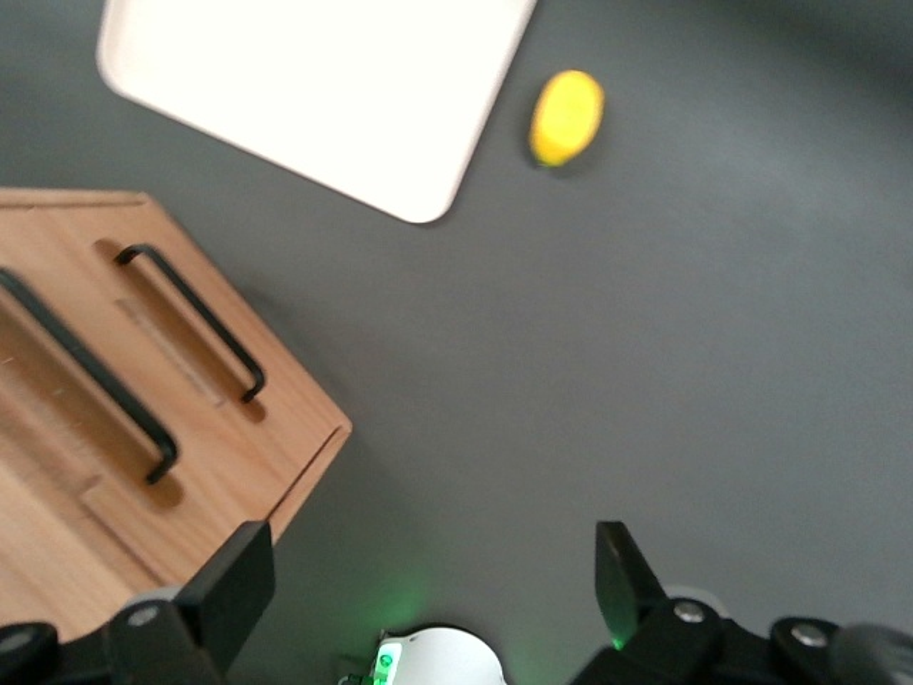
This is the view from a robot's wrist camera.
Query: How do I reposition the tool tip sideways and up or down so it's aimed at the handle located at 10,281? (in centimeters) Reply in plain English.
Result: Shift it 26.5 centimeters to the left and 6.7 centimeters up.
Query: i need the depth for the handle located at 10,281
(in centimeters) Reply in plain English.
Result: The handle located at 10,281 sits about 33.0 centimeters away.
